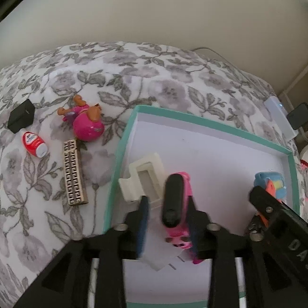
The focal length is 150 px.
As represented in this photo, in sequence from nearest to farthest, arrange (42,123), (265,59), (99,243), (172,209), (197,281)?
(99,243), (172,209), (197,281), (42,123), (265,59)

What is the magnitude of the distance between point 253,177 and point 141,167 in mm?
169

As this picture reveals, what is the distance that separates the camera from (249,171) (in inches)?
7.38

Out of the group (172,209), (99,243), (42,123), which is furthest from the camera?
(42,123)

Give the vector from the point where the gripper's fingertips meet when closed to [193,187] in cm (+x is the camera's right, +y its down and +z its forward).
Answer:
(3.8, -0.2, 4.1)

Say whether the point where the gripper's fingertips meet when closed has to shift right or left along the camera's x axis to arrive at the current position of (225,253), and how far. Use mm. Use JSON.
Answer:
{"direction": "right", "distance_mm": 22}

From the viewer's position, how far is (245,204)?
0.17 m

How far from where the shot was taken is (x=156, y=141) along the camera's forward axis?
189 millimetres

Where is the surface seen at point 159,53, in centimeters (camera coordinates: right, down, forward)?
(0.8, -24.1, 28.8)

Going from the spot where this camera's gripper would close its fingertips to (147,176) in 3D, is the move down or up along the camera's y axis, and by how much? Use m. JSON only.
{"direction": "up", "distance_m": 0.021}

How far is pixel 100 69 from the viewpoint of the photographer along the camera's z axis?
9.56 inches

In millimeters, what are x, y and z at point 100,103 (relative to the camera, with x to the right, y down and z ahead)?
(-85, -79, 208)

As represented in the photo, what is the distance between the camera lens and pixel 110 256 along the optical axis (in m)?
0.05

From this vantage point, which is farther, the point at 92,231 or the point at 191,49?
the point at 191,49

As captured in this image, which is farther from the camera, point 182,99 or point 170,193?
point 182,99

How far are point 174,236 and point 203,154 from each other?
0.12 m

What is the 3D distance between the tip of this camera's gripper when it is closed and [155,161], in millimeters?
40

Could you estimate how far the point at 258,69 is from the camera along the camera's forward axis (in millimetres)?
327

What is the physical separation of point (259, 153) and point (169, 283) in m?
0.24

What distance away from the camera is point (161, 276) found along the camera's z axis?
0.12 m

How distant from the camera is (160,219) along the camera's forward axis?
126 millimetres

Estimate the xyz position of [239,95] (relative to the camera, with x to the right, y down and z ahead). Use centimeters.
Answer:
(18.4, -13.4, 26.3)

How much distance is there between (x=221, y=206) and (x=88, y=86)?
0.926ft

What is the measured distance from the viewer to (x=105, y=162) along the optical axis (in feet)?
0.57

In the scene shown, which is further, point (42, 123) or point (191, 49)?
point (191, 49)

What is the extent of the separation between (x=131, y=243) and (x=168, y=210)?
4.3cm
